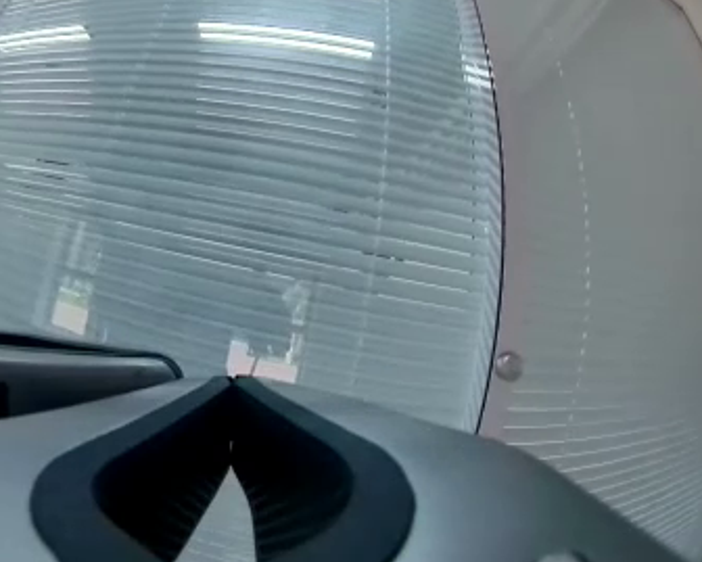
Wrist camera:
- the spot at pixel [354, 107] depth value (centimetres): 42.7
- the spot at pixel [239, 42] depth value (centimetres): 39.1
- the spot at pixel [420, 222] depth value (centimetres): 43.9
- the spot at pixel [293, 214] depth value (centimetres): 39.8
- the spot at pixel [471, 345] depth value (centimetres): 44.5
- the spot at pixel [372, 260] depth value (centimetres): 41.9
